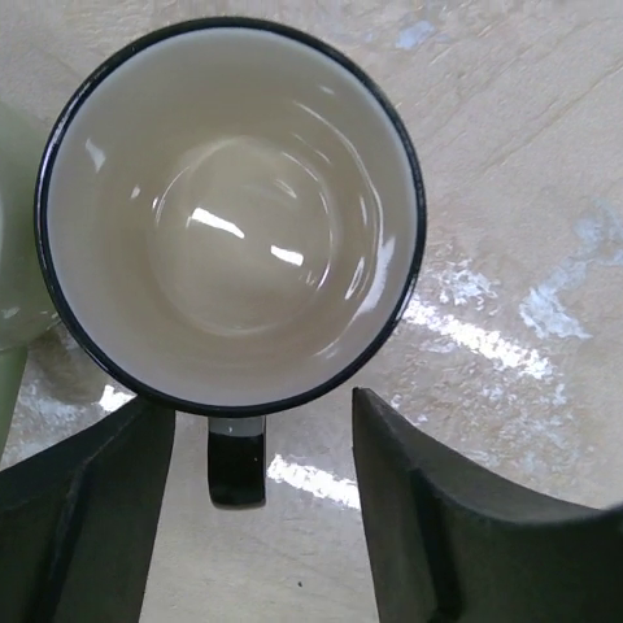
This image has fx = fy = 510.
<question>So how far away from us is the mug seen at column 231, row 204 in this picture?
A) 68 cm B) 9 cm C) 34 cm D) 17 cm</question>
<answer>D</answer>
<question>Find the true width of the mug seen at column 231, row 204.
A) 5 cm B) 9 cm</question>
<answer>B</answer>
